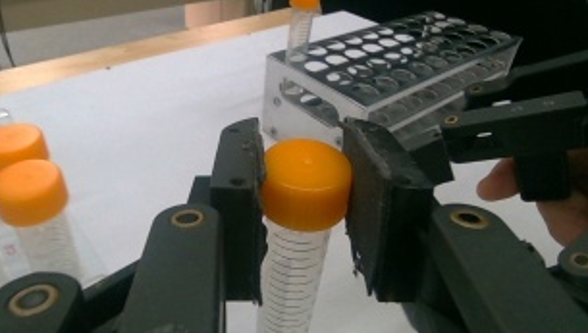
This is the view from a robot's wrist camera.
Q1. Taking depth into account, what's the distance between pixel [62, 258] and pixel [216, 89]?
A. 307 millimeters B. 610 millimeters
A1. A

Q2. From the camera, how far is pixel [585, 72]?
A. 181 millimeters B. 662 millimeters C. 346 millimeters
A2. A

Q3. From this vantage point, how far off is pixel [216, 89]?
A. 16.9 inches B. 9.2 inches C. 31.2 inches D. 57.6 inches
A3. A

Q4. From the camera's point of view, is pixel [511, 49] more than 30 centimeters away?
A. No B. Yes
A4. B

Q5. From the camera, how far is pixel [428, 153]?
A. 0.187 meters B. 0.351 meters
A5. A

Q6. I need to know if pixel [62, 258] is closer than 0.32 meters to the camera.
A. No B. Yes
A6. B

